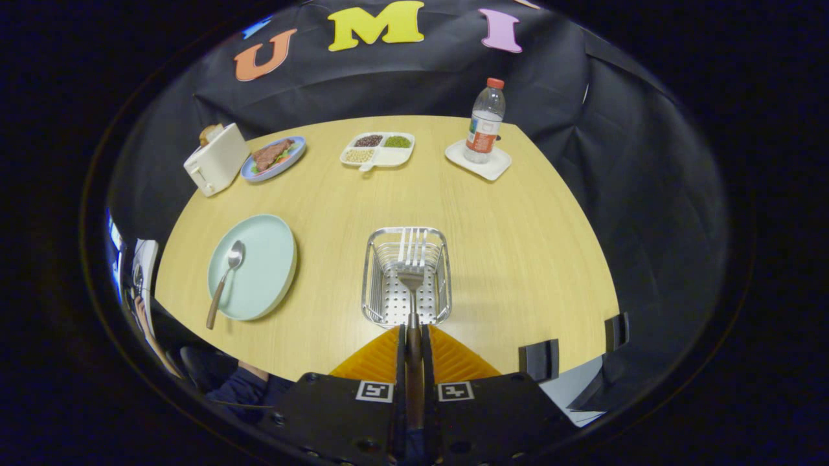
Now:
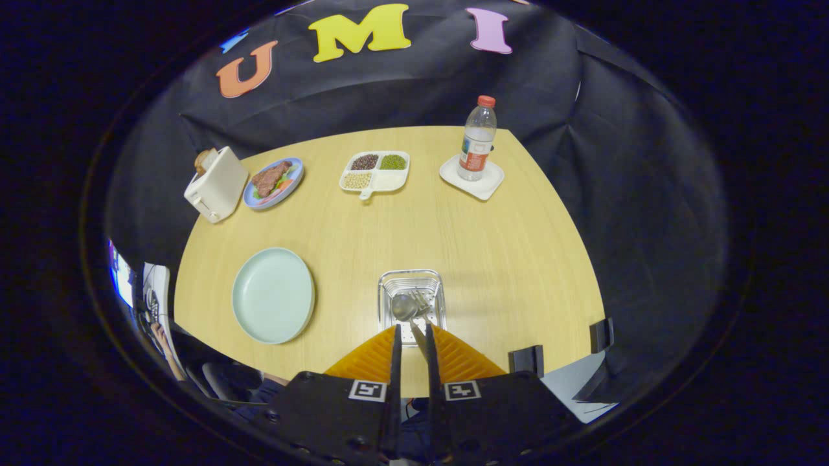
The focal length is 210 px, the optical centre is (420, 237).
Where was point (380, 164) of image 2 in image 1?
[384, 142]
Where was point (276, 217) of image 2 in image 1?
[271, 189]
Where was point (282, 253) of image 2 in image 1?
[269, 221]
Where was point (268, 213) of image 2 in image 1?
[263, 186]
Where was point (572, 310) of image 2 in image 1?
[586, 302]
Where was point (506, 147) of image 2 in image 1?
[514, 139]
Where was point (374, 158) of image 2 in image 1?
[378, 138]
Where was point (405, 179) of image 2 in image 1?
[409, 156]
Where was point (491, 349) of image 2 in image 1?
[499, 342]
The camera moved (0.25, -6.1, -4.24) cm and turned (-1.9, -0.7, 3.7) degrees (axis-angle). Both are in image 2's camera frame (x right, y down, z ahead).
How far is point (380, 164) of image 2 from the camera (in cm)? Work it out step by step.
In image 1: (384, 142)
Lens distortion: too large to triangulate
Depth ≈ 49.6 cm
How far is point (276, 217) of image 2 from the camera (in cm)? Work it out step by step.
In image 1: (271, 189)
Lens distortion: too large to triangulate
Depth ≈ 42.8 cm
